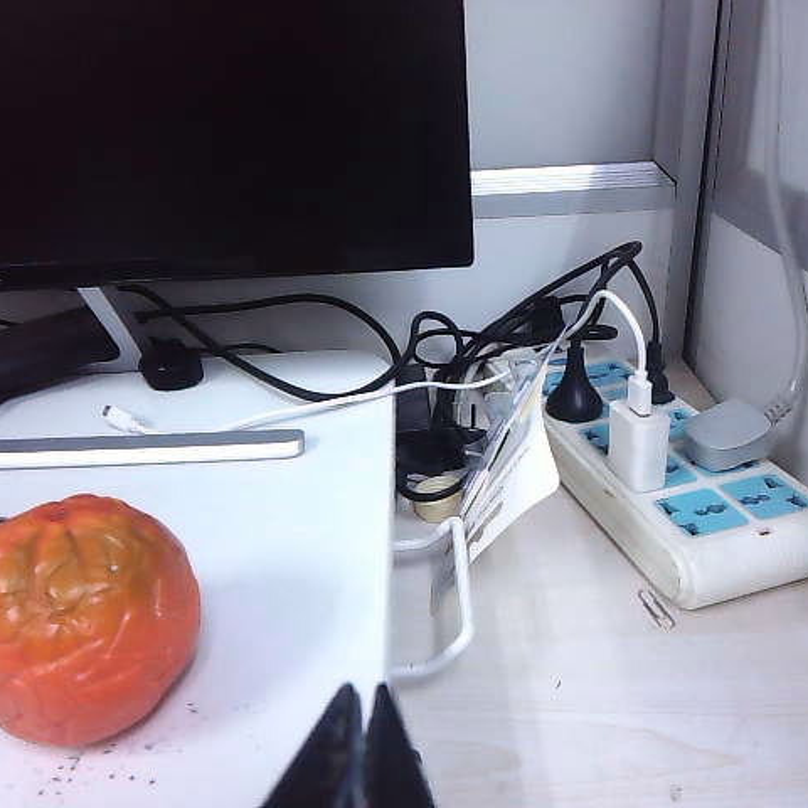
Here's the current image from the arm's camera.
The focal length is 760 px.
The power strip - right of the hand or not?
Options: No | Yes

Yes

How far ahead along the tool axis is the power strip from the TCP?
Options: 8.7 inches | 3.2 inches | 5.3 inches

8.7 inches

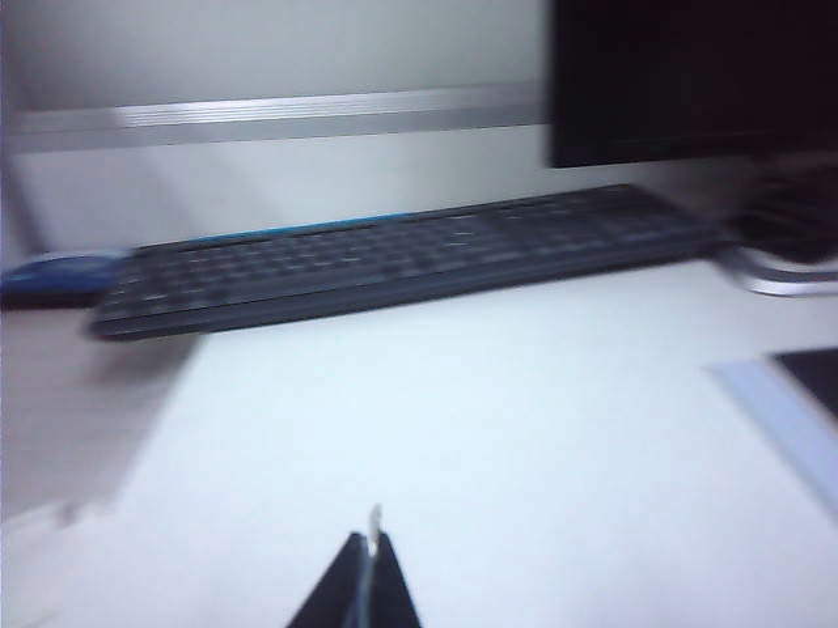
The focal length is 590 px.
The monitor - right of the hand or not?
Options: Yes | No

Yes

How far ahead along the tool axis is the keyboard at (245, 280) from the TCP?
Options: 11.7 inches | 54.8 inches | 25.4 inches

11.7 inches

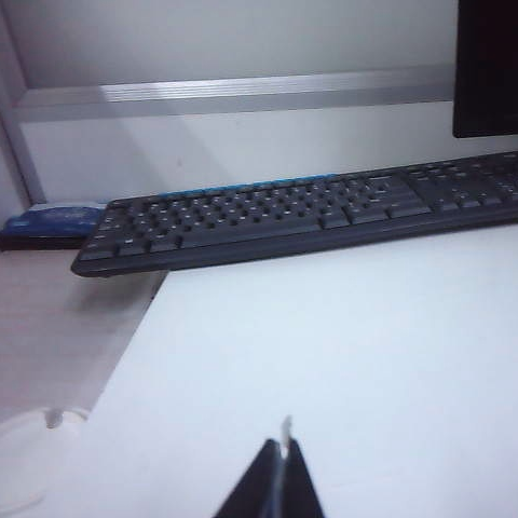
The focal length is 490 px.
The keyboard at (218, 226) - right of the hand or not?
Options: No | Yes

No

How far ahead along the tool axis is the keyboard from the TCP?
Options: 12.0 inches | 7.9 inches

12.0 inches

